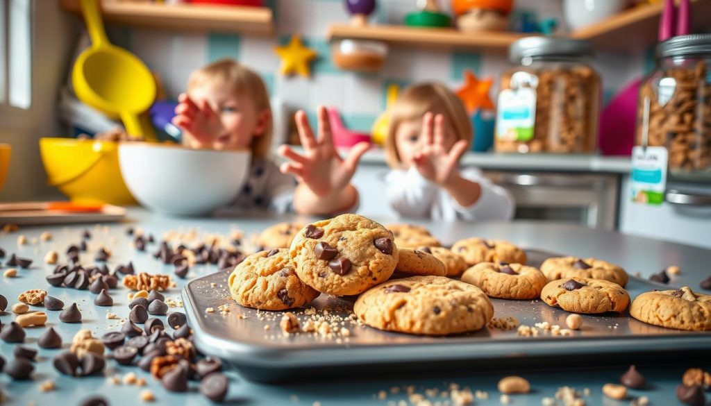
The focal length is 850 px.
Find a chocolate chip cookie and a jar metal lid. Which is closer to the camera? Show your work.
Chocolate chip cookie: at (424, 306), depth ≈ 55.3 cm
Jar metal lid: at (548, 48), depth ≈ 109.6 cm
Depths: 55.3 < 109.6
Closer: chocolate chip cookie
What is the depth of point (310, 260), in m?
0.58
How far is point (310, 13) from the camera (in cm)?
146.4
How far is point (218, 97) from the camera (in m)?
1.10
